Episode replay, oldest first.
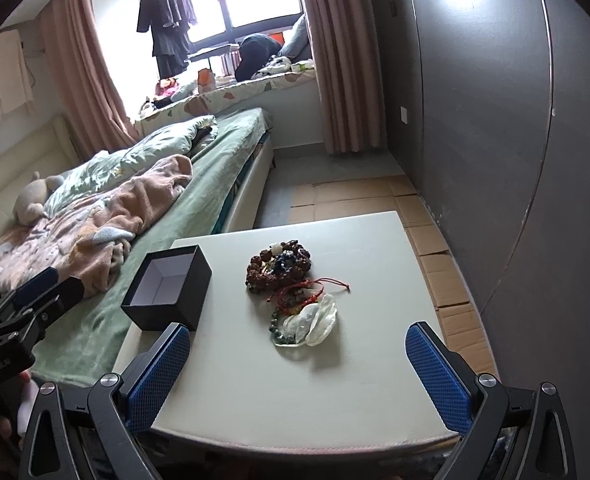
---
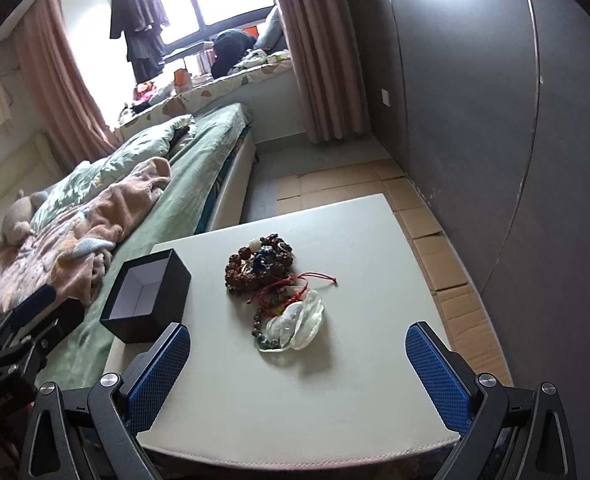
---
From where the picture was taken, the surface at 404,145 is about 44 in away.
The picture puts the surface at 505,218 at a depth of 19 in.
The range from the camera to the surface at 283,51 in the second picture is 54 in.
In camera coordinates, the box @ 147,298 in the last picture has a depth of 14 in.
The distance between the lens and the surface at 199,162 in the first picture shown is 35 in.
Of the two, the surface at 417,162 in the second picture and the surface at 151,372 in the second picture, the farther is the surface at 417,162 in the second picture.
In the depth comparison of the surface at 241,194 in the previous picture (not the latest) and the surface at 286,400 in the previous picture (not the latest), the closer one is the surface at 286,400 in the previous picture (not the latest).
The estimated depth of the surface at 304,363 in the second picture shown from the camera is 9 in.
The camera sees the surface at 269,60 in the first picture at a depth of 68 in.
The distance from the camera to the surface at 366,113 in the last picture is 62 in.
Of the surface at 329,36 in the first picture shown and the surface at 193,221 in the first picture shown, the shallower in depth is the surface at 193,221 in the first picture shown.
